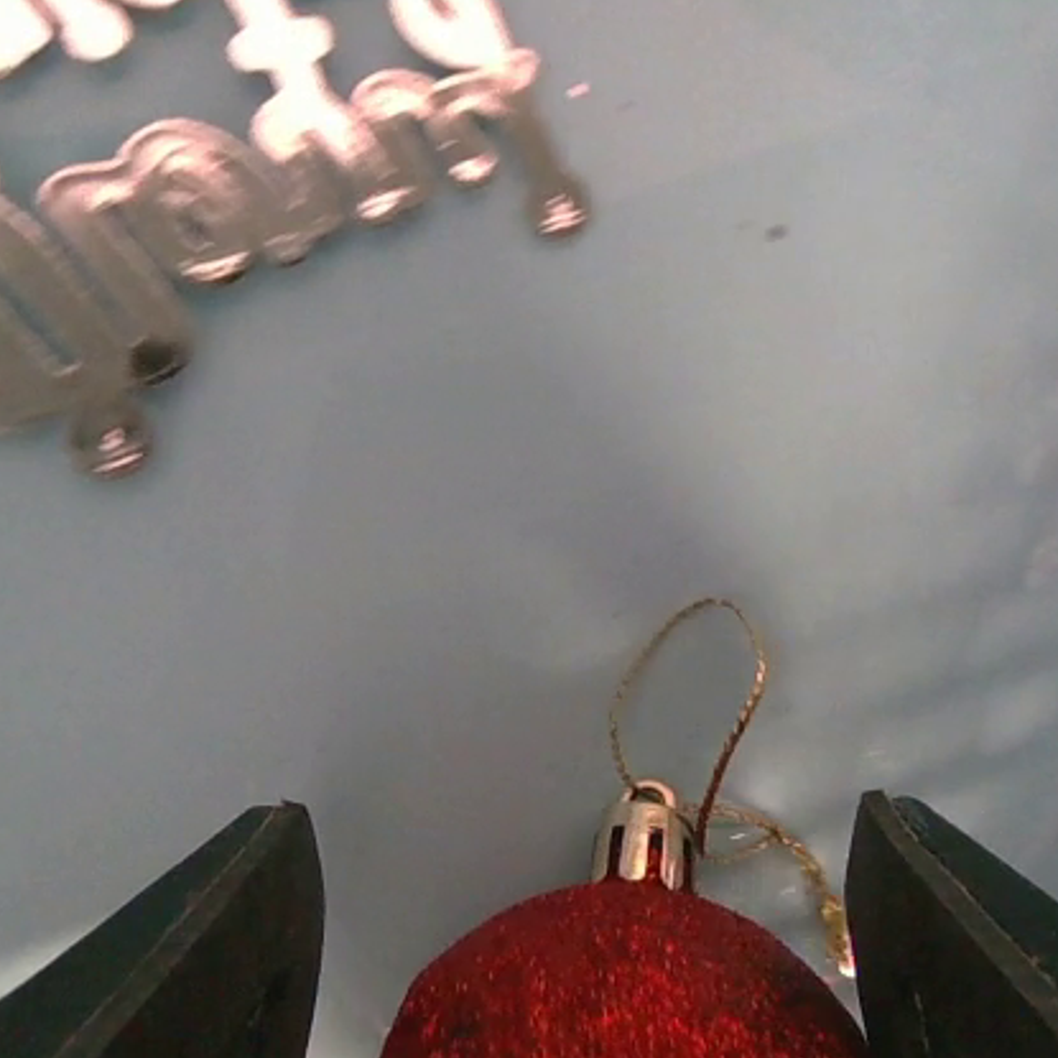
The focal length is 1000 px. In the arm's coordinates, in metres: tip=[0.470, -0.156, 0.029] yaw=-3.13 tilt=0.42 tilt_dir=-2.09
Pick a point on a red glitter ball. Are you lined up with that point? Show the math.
Red glitter ball: at (625, 990)
Spot straight below the gripper: (587, 859)
Offset right in the picture ≈ -0.001 m
Offset up in the picture ≈ -0.002 m
Picture right, in the arm's axes = (cos(yaw), sin(yaw)) = (cos(-3.13), sin(-3.13)) = (-1.000, -0.012)
Picture up, in the arm's axes = (-sin(yaw), cos(yaw)) = (0.012, -1.000)
Move = offset right × picture right + offset up × picture up = -0.001 × (-1.000, -0.012) + (-0.002) × (0.012, -1.000) = (0.001, 0.002) m
New position = tip + move = (0.470, -0.156) + (0.001, 0.002) = (0.471, -0.154) m
Length of the move = √(0.001² + 0.002²) = 0.002 m
Lined up (within 0.02 m)? 0.002 < 0.02, so yes
